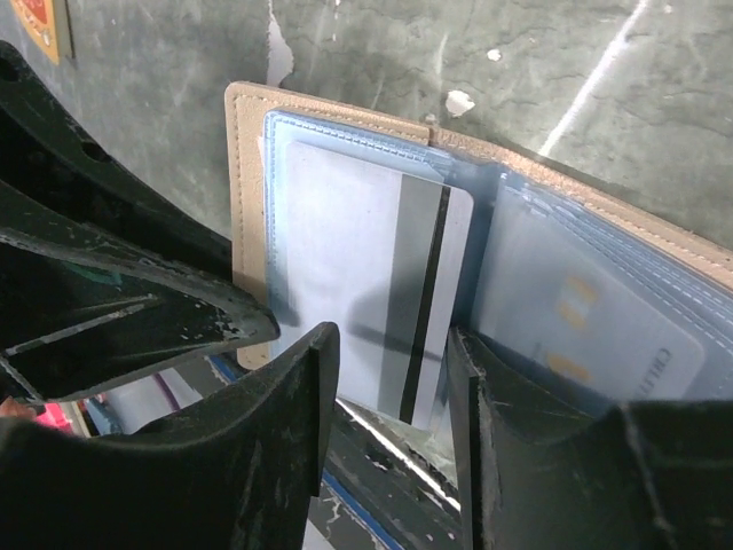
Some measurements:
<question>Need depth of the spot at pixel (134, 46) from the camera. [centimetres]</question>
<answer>26.4 cm</answer>
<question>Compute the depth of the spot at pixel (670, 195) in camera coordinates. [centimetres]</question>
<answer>9.3 cm</answer>
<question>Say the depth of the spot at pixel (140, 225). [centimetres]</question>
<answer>17.0 cm</answer>
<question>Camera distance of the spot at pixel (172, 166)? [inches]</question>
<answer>11.1 in</answer>
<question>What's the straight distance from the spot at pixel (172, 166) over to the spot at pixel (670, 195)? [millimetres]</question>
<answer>255 mm</answer>
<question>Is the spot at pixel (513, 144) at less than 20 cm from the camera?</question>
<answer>yes</answer>
